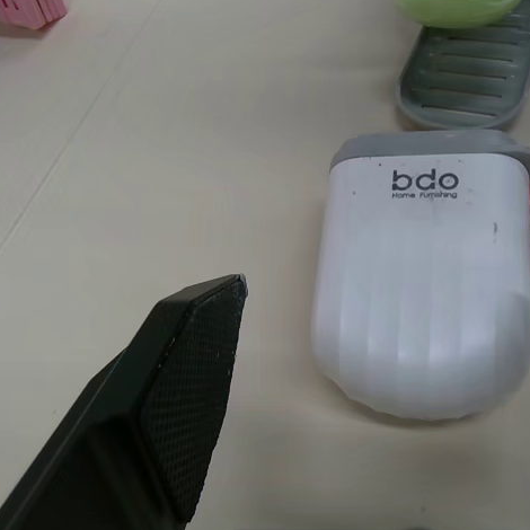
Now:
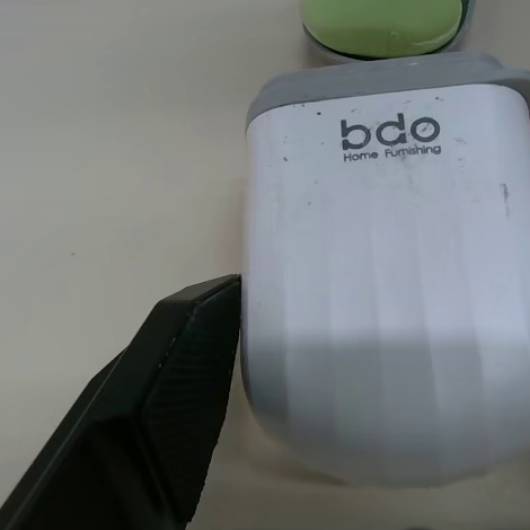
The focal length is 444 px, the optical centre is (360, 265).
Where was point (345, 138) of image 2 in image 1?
[395, 182]
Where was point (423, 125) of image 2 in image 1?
[447, 178]
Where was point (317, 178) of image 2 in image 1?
[372, 207]
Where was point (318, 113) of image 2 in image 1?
[379, 164]
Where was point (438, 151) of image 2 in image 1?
[454, 196]
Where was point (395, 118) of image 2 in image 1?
[429, 172]
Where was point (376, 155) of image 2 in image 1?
[413, 195]
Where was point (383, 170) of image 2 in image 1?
[417, 206]
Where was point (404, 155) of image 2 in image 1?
[432, 197]
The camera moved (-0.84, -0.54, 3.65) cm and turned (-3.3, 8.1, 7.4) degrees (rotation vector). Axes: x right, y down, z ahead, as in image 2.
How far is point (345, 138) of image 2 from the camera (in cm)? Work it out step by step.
Match in image 1: (395, 182)
Lens distortion: small
Without the rotation = (395, 182) rotated by (3.3, -8.1, -7.4) degrees = (320, 155)
Parallax in x = 320 - 345 = -25 px
Pixels from centre = 320 - 360 = -40 px
Depth = (focal length * move right - pixels from centre * move ahead) / parallax = (444 * (-0.84) - (-40) * 3.65) / (-25) = (-372.96 - (-146)) / (-25) = -226.96 / (-25) = 9.1 cm
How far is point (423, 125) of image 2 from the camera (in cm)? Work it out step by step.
Match in image 1: (447, 178)
Lens distortion: small
Without the rotation = (447, 178) rotated by (3.3, -8.1, -7.4) degrees = (371, 146)
Parallax in x = 371 - 423 = -52 px
Pixels from centre = 371 - 360 = 11 px
Depth = (focal length * move right - pixels from centre * move ahead) / parallax = (444 * (-0.84) - 11 * 3.65) / (-52) = (-372.96 - 40.15) / (-52) = -413.11 / (-52) = 7.9 cm
